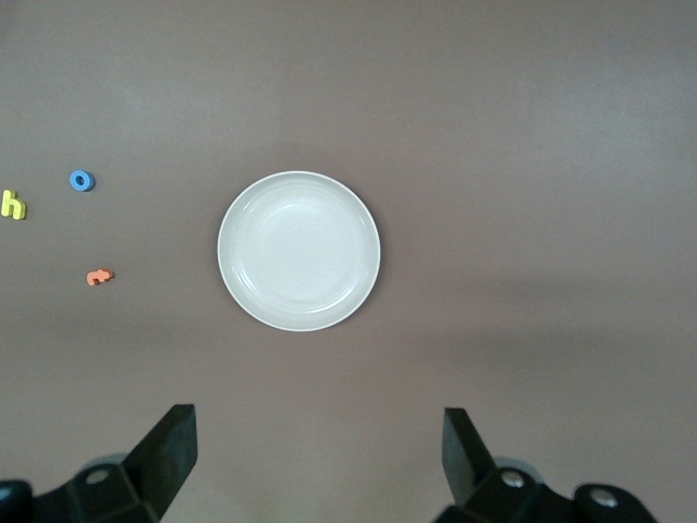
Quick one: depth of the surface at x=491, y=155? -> about 0.510 m
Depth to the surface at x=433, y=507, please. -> about 0.606 m
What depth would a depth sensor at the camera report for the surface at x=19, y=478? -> about 0.609 m
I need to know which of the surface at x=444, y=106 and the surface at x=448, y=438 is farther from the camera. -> the surface at x=444, y=106
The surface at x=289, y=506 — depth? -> about 0.611 m
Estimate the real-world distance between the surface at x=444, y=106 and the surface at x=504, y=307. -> about 0.264 m
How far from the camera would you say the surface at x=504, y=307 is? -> about 0.546 m
